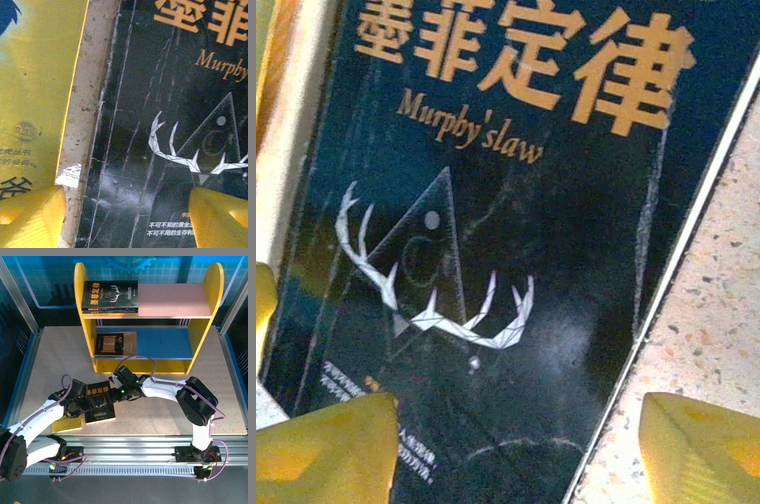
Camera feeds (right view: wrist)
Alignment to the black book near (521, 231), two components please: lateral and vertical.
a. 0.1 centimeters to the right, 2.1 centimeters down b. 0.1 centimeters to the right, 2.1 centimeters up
b

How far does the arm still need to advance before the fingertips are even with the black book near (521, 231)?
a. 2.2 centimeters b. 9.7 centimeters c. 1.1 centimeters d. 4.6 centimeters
d

